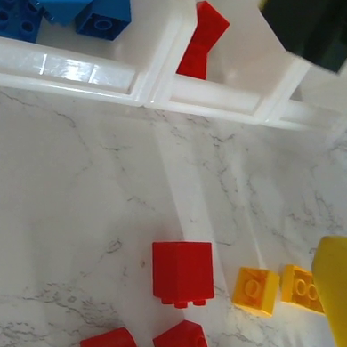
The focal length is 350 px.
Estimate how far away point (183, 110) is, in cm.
26.9
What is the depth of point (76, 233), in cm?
23.6
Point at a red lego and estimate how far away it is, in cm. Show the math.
Pixel: (182, 271)
Endpoints: (183, 241), (183, 308)
Span in the image = 308 - 241 = 67 px
Actual span: about 4.3 cm
Depth = focal length * actual span / span in the image = 350 * 4.3 / 67 = 22.5 cm
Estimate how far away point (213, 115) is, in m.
0.282
